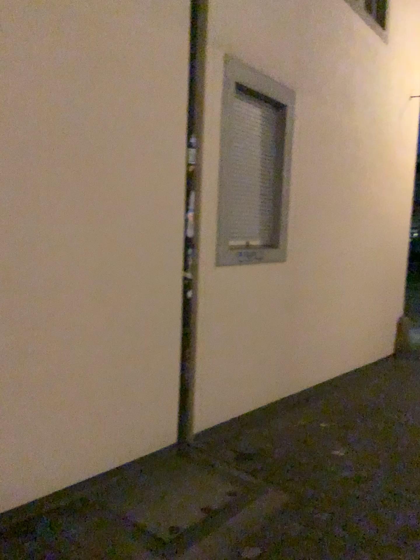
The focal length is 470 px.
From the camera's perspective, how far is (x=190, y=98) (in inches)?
127

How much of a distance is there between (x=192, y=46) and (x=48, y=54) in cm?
121

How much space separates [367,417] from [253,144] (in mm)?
2769

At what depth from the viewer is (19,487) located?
95.7 inches

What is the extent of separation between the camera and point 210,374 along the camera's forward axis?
3.71 meters

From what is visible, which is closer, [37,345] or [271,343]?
[37,345]

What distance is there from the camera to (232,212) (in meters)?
3.81

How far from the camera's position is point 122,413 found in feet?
9.72

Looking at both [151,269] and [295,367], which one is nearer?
[151,269]

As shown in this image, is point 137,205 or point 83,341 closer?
point 83,341

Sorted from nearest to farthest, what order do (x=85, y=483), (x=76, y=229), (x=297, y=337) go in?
(x=76, y=229) → (x=85, y=483) → (x=297, y=337)

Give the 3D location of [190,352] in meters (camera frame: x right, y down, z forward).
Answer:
(-0.14, 0.58, 3.48)

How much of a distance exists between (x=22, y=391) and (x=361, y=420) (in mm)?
3215

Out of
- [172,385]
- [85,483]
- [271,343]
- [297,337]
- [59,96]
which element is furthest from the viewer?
[297,337]

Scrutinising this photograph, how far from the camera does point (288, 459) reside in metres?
3.40

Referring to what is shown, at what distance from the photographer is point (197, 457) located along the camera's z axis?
3.33 metres

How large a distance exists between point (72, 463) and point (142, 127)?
2.03m

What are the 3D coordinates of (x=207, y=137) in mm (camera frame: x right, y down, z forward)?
(-10, -991, 3418)

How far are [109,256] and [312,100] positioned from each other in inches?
120

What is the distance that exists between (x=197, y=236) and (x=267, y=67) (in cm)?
167

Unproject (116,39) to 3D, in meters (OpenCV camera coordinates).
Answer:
(-0.53, -1.32, 2.65)

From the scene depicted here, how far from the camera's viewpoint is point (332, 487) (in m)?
3.02

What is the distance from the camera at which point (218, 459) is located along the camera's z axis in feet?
10.9
